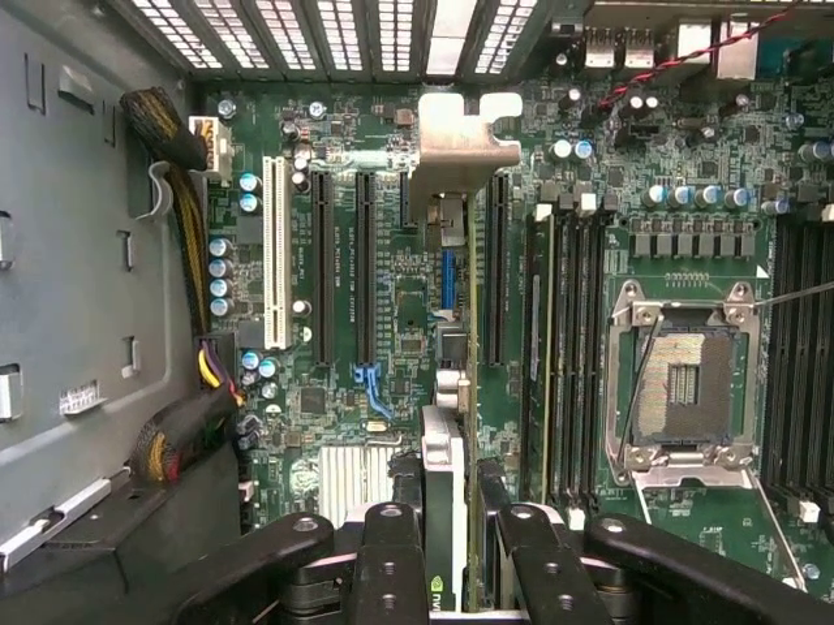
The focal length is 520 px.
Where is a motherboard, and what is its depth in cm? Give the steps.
Position in the image: (618, 289)
Edges: (236, 337), (785, 337)
Size in pixels = 785 - 236 = 549 px
True size ≈ 26.6 cm
Distance = focal length × true size / size in pixels = 520 × 26.6 / 549 = 25.2 cm
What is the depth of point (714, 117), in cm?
24.4
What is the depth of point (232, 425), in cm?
23.4
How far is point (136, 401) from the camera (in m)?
0.19
